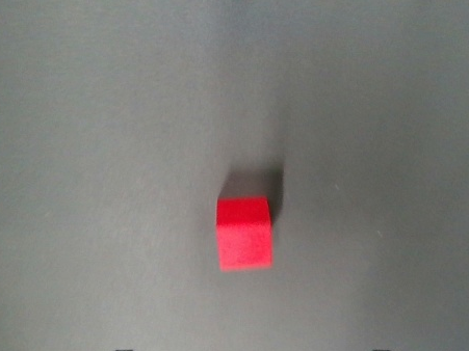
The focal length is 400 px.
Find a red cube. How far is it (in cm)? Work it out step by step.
Location: (242, 217)
Edge pixels: (242, 197), (246, 268)
Span in the image = sqrt((246 - 242)^2 + (268 - 197)^2) = 71 px
Actual span ≈ 4.9 cm
Distance from the camera = focal length * actual span / span in the image = 400 * 4.9 / 71 = 27.6 cm
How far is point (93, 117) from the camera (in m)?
0.242
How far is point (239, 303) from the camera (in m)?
0.333
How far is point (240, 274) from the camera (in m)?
0.316
